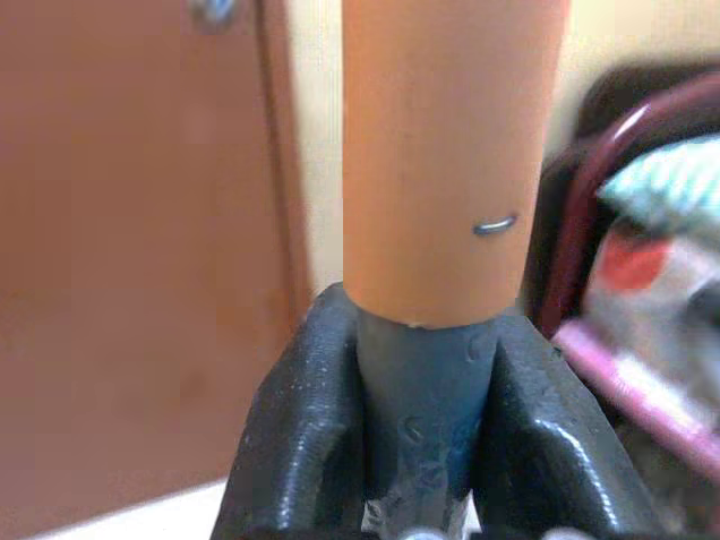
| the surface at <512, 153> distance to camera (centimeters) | 5.5 |
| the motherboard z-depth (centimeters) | no motherboard in view |
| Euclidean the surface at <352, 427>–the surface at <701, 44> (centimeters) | 115.1 |
